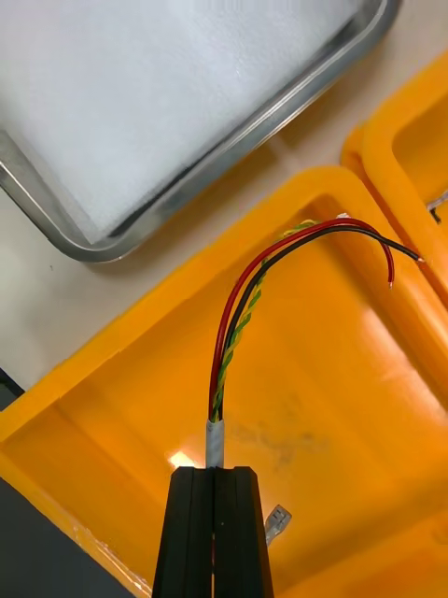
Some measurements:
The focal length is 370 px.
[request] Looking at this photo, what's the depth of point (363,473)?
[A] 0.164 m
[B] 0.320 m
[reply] [B] 0.320 m
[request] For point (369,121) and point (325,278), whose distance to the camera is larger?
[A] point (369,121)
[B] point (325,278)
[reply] [B] point (325,278)
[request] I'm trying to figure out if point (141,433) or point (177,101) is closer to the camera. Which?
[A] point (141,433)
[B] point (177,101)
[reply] [B] point (177,101)
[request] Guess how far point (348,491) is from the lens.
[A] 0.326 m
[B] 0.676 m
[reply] [A] 0.326 m
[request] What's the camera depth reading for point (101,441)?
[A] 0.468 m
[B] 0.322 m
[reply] [B] 0.322 m
